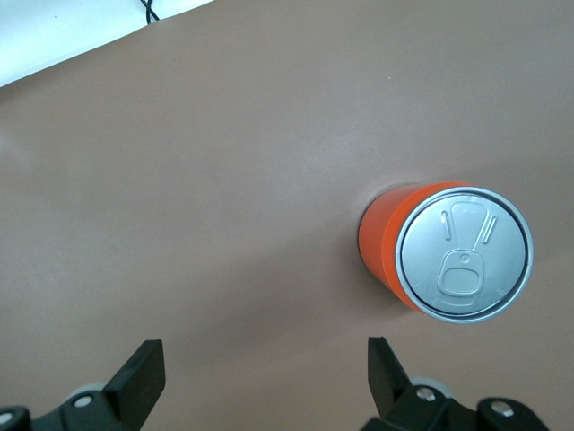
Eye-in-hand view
Question: dist the spot at pixel <488, 194> to the spot at pixel <391, 111>, in centimetres? Just the number.
Answer: 26.0

Question: How far off is the spot at pixel <140, 129> from whoever took this picture, in centimetres? Just the number.
Answer: 61.7

Question: Estimate the camera's range to the spot at pixel <391, 111>. [centimetres] Just the number.
Answer: 60.5

Question: Which of these two is further from the camera: the spot at pixel <483, 47>, the spot at pixel <488, 194>?
Answer: spot at pixel <483, 47>

Question: How far is the spot at pixel <169, 198> from me, looking through this camera, in centimetres? Just the number.
Answer: 62.3

Question: Length of the straight line joining the spot at pixel <169, 198> and the spot at pixel <350, 149>, in centimetres? Just the number.
Answer: 33.3

Question: Estimate the camera's range to the spot at pixel <482, 352>. [centimetres] Just the number.
Answer: 62.8

Question: Tell me the distance between the camera and the spot at pixel <350, 149>. [centimetres] Just the number.
Answer: 61.1

